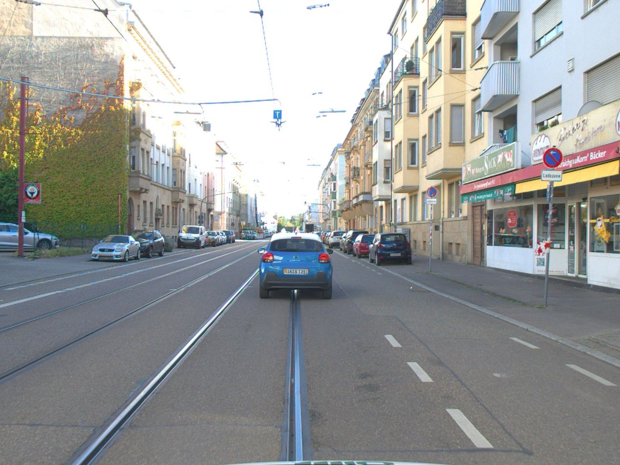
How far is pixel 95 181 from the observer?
148 feet

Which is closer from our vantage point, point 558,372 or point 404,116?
point 558,372

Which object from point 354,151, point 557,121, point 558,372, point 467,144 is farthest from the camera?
point 354,151

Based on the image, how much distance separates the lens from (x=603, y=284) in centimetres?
1575

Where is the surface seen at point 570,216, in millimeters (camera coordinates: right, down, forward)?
(8112, -491, 19434)

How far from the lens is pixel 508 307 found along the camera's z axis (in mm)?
13460

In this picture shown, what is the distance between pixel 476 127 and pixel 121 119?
27.7 m

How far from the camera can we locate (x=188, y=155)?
71511 millimetres

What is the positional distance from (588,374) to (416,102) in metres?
33.6

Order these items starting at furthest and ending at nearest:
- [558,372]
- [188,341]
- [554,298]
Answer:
[554,298], [188,341], [558,372]

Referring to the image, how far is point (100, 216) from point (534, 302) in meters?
37.1

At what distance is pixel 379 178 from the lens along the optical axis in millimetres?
50241

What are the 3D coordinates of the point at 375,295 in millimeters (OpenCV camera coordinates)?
(1704, 1565, 16349)

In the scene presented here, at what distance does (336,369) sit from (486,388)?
1.72m

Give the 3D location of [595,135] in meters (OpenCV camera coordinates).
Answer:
(6.35, -2.06, 13.90)

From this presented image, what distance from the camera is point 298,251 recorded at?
13.8m

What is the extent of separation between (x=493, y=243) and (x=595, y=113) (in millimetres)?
10768

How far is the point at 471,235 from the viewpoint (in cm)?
2778

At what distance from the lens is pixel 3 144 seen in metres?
45.0

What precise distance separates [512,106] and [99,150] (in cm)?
3188

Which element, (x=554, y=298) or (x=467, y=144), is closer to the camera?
(x=554, y=298)

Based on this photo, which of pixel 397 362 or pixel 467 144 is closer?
pixel 397 362

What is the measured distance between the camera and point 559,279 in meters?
18.3
